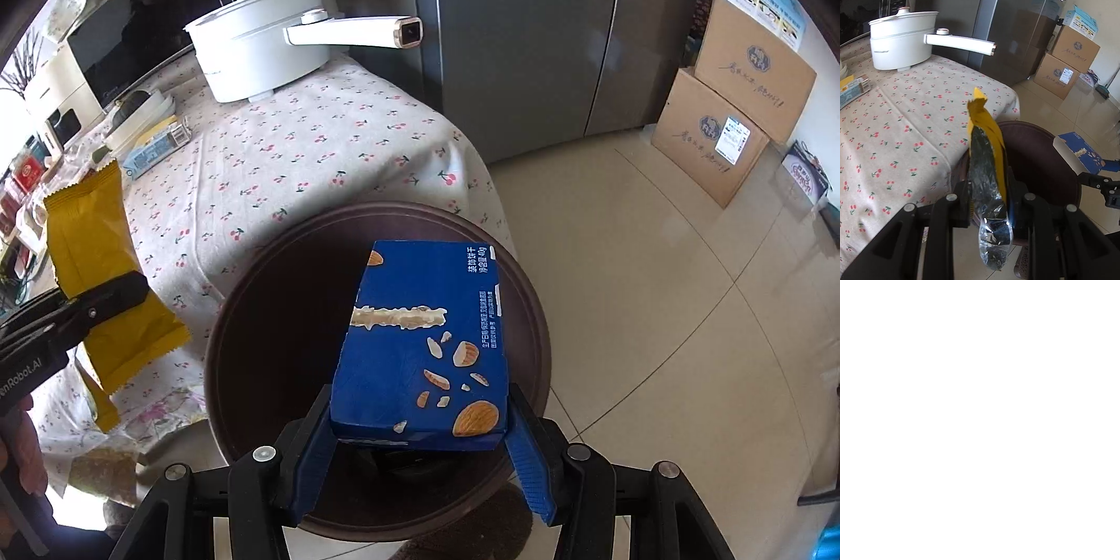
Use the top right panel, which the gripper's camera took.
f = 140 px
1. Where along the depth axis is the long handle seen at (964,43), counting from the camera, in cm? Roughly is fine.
30 cm.
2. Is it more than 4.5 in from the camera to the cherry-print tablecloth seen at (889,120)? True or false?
True.
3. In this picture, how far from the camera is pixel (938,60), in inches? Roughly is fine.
16 in.
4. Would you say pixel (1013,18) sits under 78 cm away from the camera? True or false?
True.
